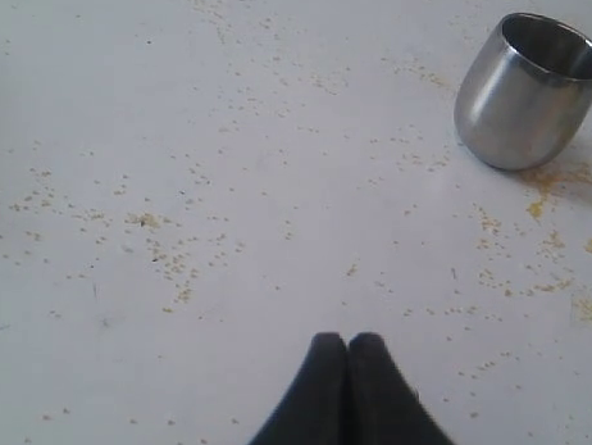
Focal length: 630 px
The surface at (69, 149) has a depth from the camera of 12.2 in.
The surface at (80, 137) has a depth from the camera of 12.5 in.
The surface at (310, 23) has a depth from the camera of 17.6 in.
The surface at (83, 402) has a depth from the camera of 9.0 in.
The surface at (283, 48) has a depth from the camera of 16.4 in.
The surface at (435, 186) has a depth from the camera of 13.8 in.
